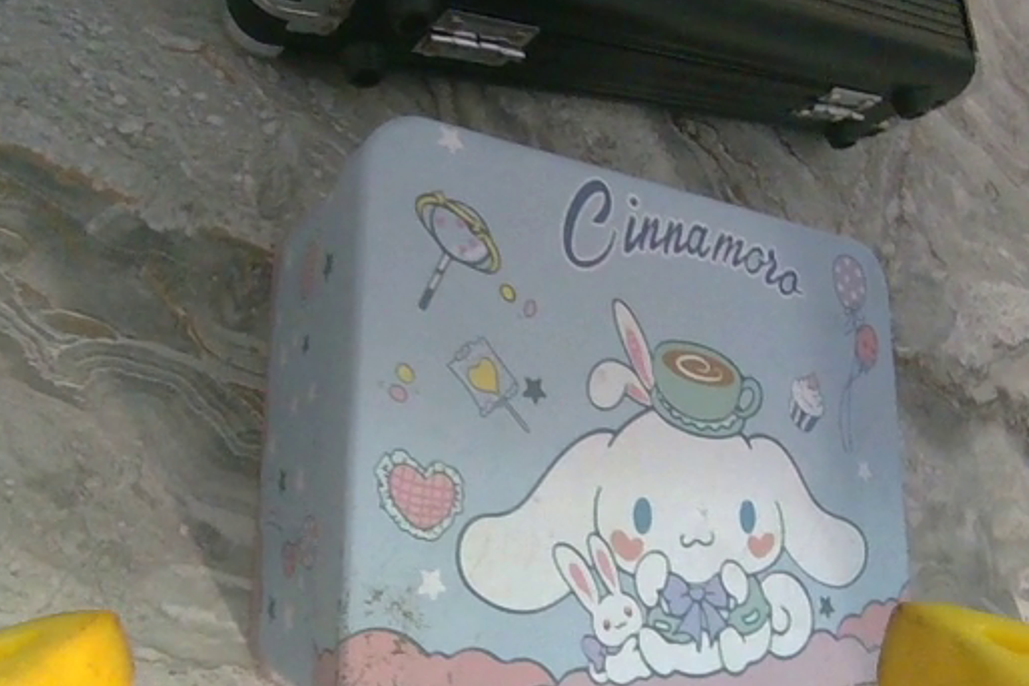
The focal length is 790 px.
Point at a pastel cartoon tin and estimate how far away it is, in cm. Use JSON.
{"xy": [584, 472], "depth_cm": 17.5}
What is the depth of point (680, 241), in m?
0.200
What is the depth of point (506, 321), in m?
0.170
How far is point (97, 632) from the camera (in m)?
0.087
